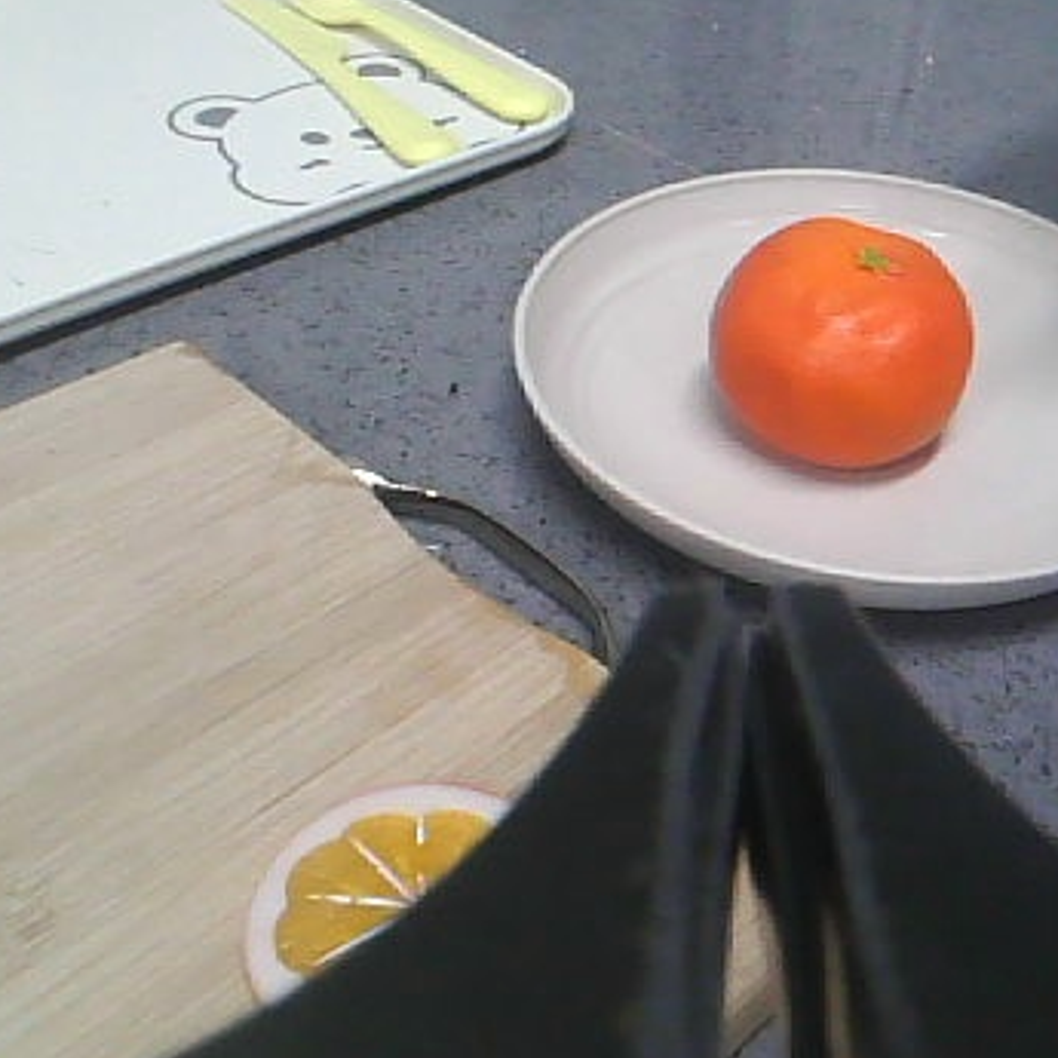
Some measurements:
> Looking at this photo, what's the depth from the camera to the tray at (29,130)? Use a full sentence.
The range from the camera to the tray at (29,130) is 528 mm.
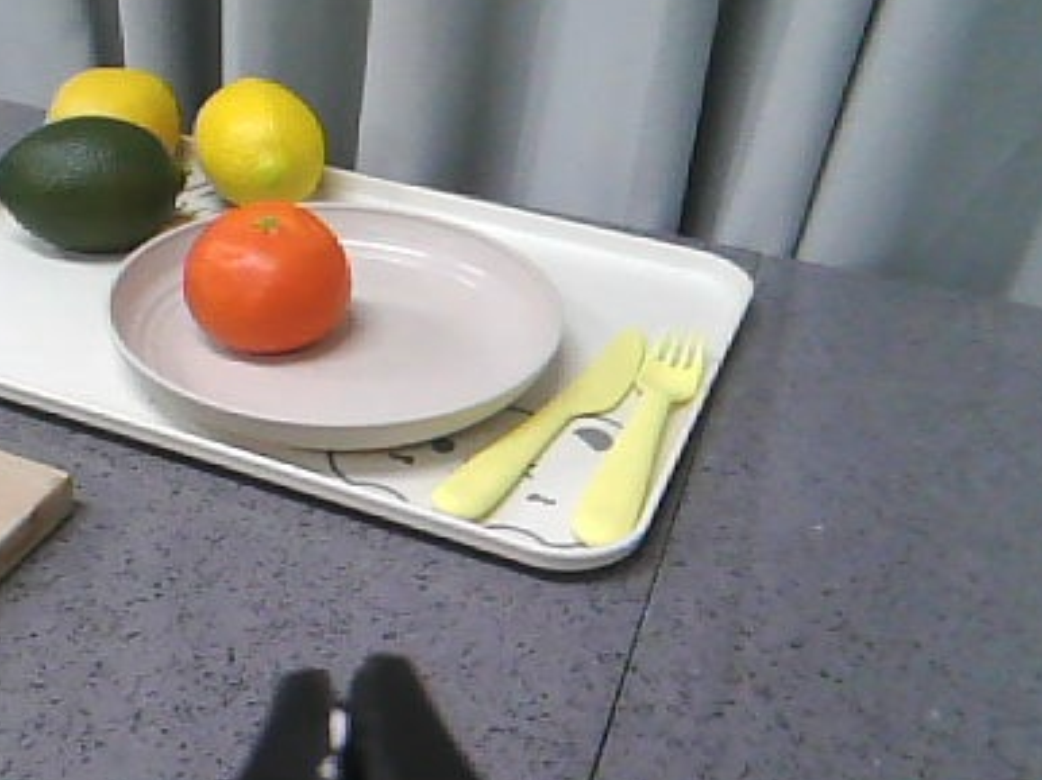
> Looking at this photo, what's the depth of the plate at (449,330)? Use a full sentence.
The range from the camera to the plate at (449,330) is 609 mm.
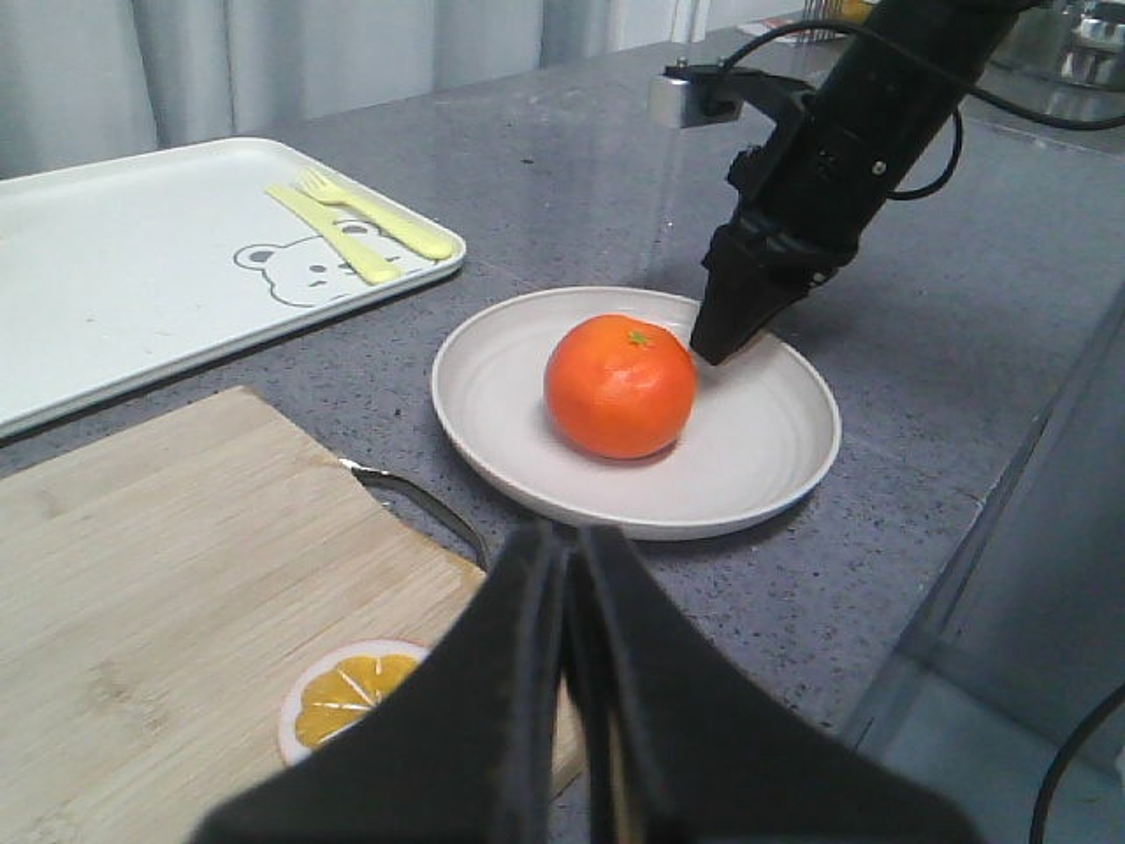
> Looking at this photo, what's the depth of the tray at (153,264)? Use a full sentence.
The range from the camera to the tray at (153,264) is 527 mm.
